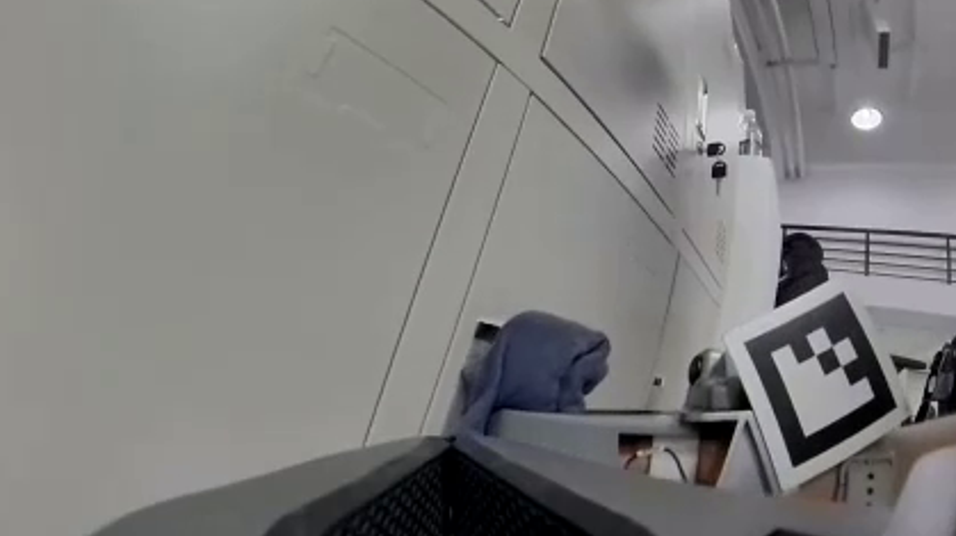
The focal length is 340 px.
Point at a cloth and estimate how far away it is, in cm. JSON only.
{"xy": [541, 363], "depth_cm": 17.7}
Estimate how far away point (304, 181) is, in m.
0.133
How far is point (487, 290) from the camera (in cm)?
19.5
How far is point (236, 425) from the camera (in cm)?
12.1
